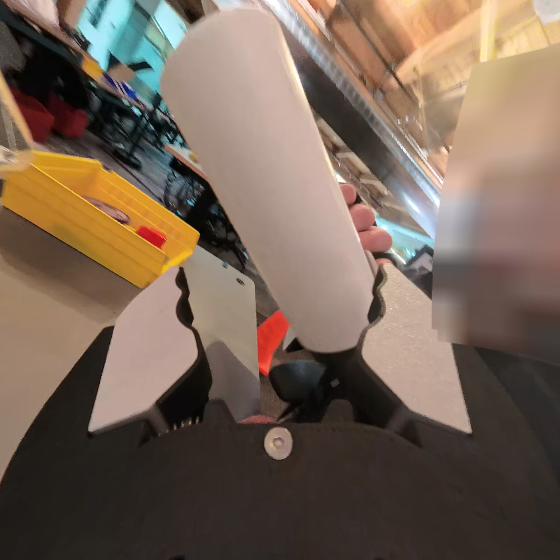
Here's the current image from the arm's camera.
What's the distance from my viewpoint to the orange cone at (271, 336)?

163.9 cm.

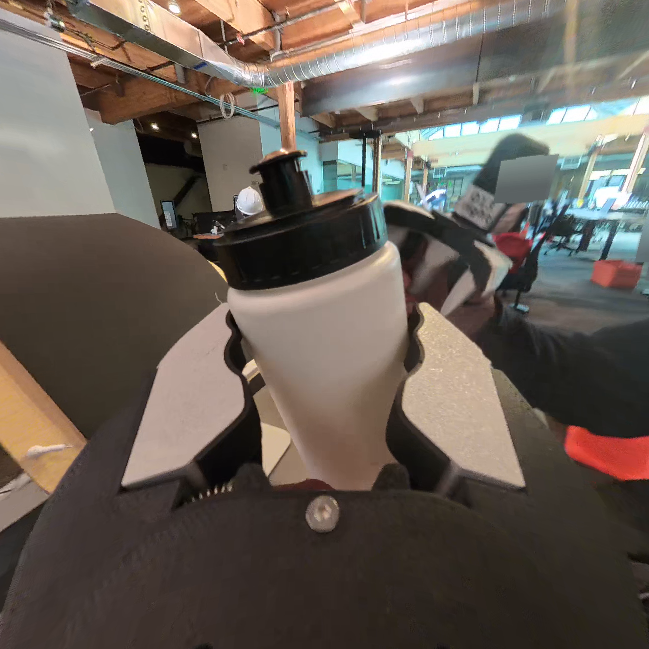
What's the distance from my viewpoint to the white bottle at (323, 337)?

9.3 cm.

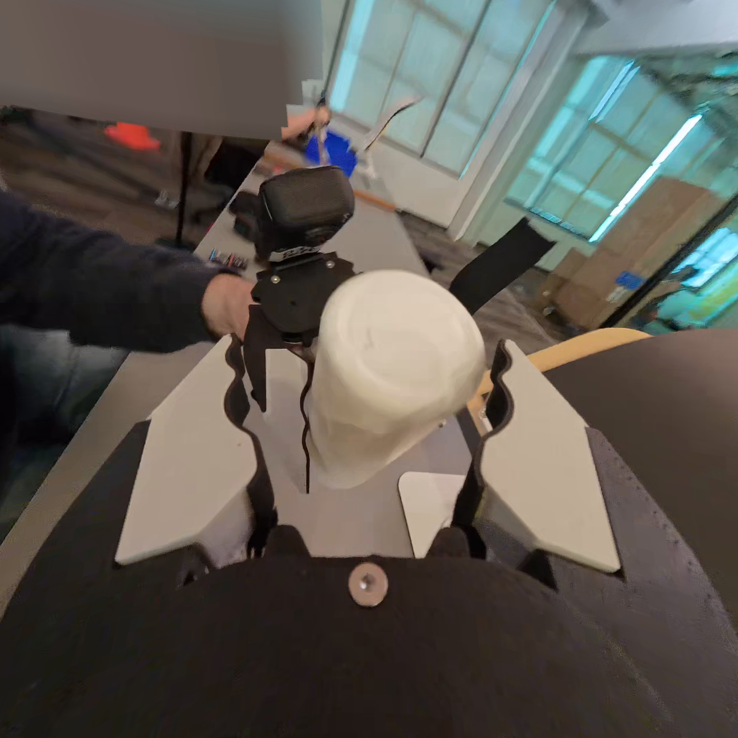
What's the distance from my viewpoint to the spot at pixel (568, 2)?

342.6 cm.

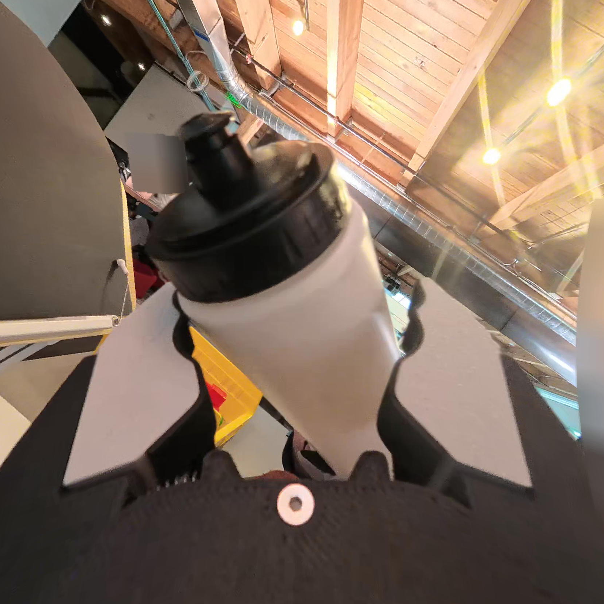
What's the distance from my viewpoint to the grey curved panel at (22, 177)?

26.3 cm.

